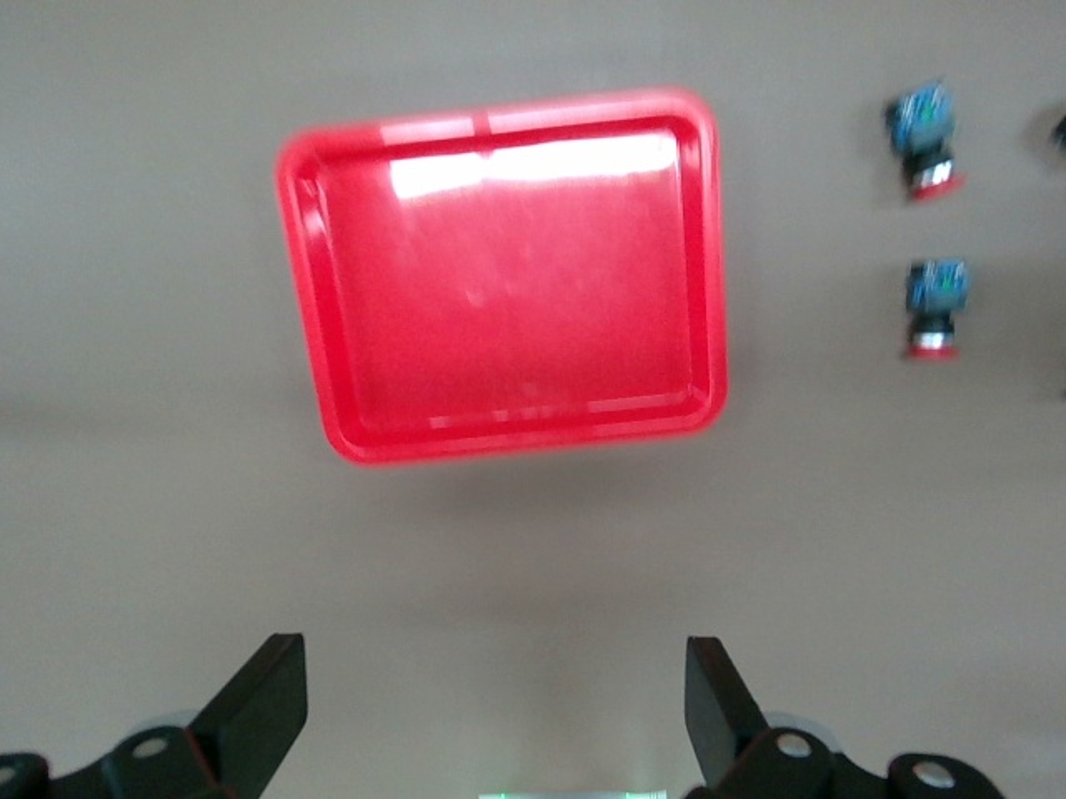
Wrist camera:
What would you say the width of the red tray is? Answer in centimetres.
33.2cm wide.
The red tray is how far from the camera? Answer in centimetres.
The camera is 52.5cm from the red tray.
